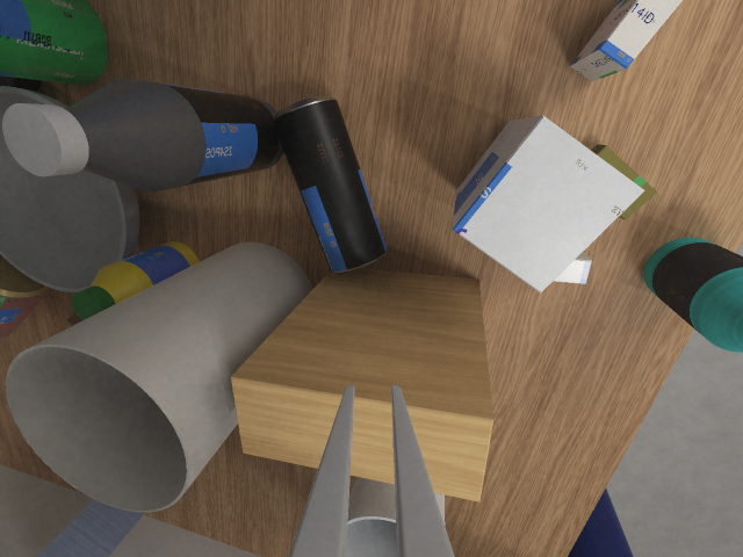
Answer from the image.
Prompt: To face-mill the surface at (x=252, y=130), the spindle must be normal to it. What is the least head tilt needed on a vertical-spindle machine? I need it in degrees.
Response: 90°

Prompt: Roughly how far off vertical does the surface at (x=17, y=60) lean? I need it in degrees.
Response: 0°

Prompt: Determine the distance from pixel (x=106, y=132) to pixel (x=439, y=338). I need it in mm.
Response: 212 millimetres

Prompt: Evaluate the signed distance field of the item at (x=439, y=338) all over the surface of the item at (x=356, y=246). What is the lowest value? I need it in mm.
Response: 7 millimetres

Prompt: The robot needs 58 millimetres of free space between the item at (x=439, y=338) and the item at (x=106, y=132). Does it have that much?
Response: yes

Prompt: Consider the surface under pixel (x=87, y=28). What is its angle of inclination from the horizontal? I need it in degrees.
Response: 90°

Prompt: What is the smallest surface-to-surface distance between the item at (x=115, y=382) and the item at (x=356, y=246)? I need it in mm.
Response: 43 millimetres

